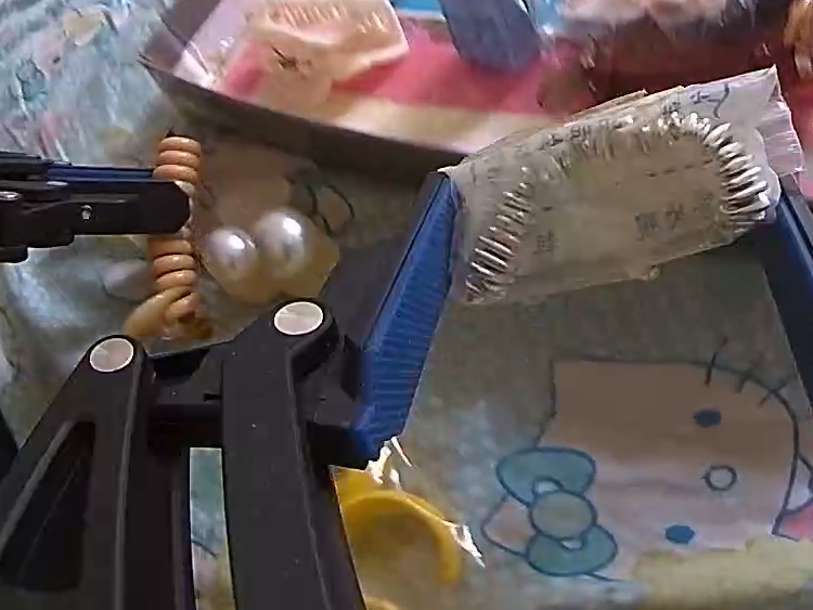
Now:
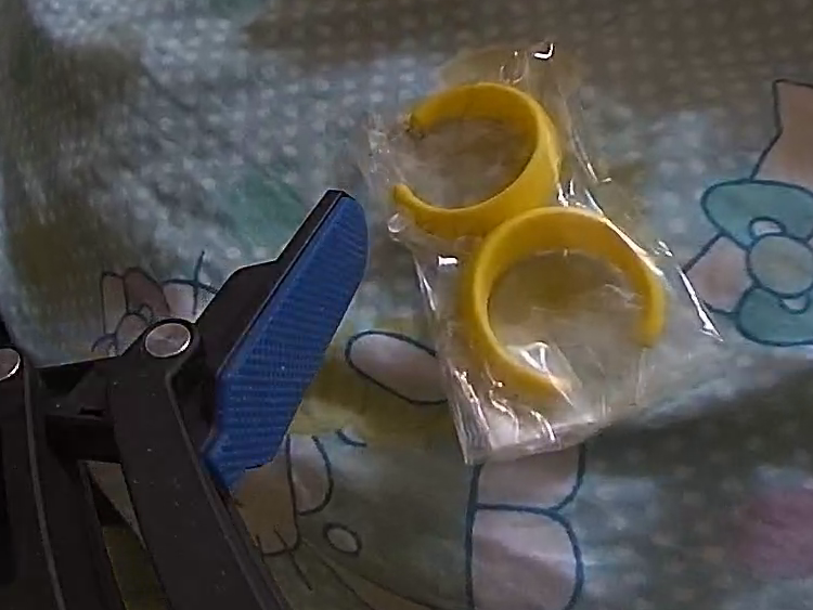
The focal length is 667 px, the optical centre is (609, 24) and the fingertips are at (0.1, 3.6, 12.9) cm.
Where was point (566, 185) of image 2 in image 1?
[380, 476]
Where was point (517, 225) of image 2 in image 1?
[352, 504]
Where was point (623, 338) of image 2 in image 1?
[433, 578]
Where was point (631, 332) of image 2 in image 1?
[437, 575]
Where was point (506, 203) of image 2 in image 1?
[346, 486]
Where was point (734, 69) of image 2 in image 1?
[519, 353]
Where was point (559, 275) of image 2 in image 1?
[384, 535]
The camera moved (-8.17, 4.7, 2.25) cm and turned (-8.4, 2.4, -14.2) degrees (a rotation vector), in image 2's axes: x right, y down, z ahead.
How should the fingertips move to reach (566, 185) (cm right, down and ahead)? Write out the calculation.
In image 1: (380, 476)
Lens distortion: too large to triangulate
Depth by eye ≈ 14.0 cm
Right of the camera = (x − centre x) × depth / focal length = (566 − 609) × 14.0 / 667 = -0.9 cm
Down from the camera = (y − centre y) × depth / focal length = (185 − 24) × 14.0 / 667 = 3.4 cm
From the fingertips = (right, down, depth) − fingertips = (-0.9, 3.4, 14.0) − (0.1, 3.6, 12.9) = (-1.0, -0.2, 1.1) cm
Would closing now pinch that exact spot? maybe
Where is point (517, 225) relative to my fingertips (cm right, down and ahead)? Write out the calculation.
In image 1: (352, 504)
Lens distortion: too large to triangulate
Depth by eye ≈ 12.0 cm
Right of the camera ≈ -1.7 cm
Down from the camera ≈ 3.8 cm
From the fingertips = (right, down, depth) − fingertips = (-1.7, 3.8, 12.0) − (0.1, 3.6, 12.9) = (-1.8, 0.2, -0.9) cm
Would closing now pinch that exact spot? yes
